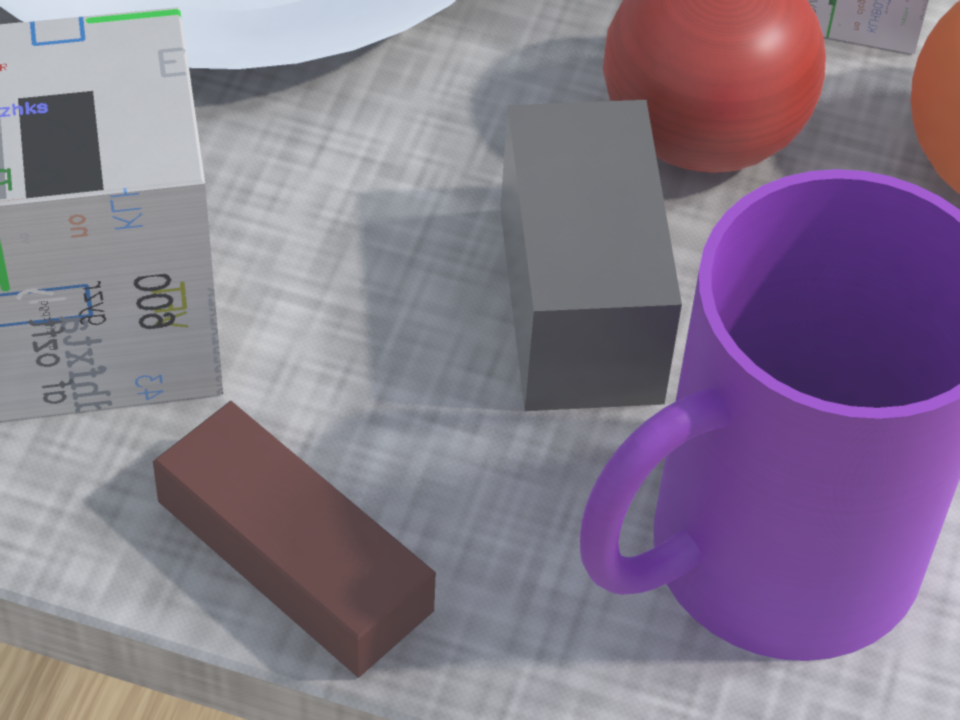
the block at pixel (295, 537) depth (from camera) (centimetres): 62.3
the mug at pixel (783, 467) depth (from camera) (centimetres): 56.3
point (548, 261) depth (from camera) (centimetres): 65.0
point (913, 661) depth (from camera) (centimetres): 63.2
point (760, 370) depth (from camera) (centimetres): 54.7
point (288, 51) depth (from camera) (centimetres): 73.1
